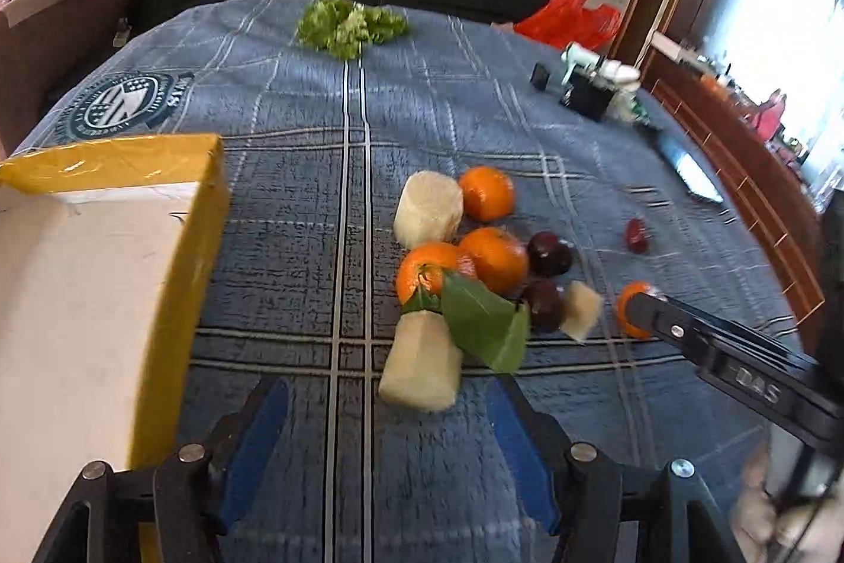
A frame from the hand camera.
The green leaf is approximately 3 cm in width.
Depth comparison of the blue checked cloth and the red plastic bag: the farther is the red plastic bag.
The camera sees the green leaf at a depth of 14 cm.
